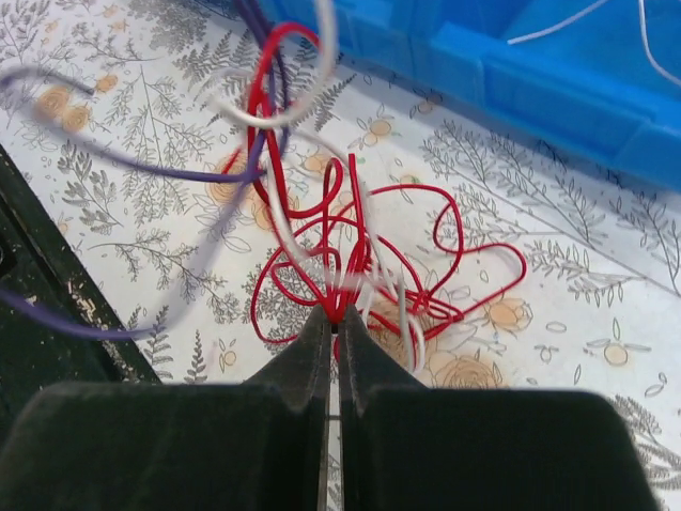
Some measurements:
1. Estimate depth: the spot at pixel (134,64). I need it in cm. Number only.
34.9
2. Which of the spot at pixel (614,126) and the spot at pixel (508,189) is at the greater distance from the camera?
spot at pixel (508,189)
3. Estimate the camera's range to the spot at pixel (84,88). I need it in cm. Number only.
35.5
